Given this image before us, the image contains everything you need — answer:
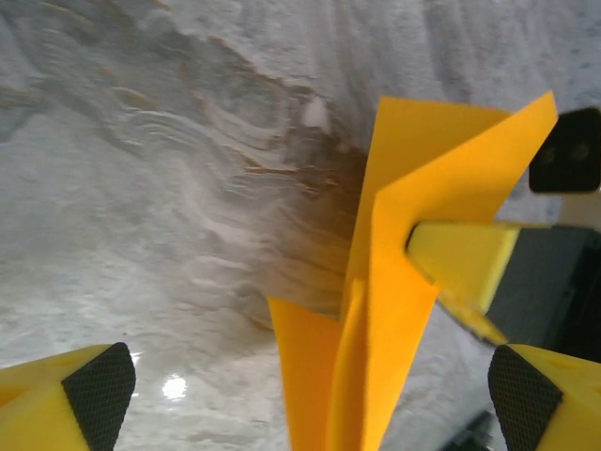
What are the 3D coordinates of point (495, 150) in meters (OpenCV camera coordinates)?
(0.085, -0.034, 0.164)

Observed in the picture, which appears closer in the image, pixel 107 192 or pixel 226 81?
pixel 107 192

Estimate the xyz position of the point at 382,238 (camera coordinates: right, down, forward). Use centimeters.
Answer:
(3.1, 0.5, 14.9)

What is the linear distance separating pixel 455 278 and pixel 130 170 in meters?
0.13

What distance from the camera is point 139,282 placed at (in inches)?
5.49

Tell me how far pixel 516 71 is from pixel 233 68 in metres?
0.39

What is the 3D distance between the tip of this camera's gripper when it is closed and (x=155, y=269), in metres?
0.08

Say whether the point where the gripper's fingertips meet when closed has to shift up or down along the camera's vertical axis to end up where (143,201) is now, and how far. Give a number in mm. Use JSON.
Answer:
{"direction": "up", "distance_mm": 44}

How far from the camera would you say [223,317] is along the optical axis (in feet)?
0.56

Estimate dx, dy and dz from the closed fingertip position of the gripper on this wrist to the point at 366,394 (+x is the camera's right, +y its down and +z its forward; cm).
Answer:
(2.2, 2.8, 4.4)

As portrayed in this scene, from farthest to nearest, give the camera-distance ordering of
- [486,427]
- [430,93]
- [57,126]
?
[486,427] > [430,93] > [57,126]

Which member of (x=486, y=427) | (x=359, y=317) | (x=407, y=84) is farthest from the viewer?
(x=486, y=427)

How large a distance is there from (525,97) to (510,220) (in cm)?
15.4

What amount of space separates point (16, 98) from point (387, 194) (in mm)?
127

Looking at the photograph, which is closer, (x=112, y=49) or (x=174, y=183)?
(x=112, y=49)

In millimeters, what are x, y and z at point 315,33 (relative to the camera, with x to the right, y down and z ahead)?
(6, -98, 187)

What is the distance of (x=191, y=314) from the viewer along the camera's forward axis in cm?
15.8

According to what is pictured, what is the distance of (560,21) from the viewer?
0.52 m

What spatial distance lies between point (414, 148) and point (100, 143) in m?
0.13

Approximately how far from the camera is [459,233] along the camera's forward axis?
147 mm

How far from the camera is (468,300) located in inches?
5.55

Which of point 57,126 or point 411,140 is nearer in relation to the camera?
point 57,126

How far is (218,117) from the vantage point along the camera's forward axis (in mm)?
154

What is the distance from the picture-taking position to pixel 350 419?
137 mm

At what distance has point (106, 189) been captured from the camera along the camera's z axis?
0.13m

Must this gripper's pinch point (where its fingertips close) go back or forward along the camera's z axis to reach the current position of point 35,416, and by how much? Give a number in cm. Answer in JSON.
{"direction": "back", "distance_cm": 3.0}

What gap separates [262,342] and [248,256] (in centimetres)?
4.8
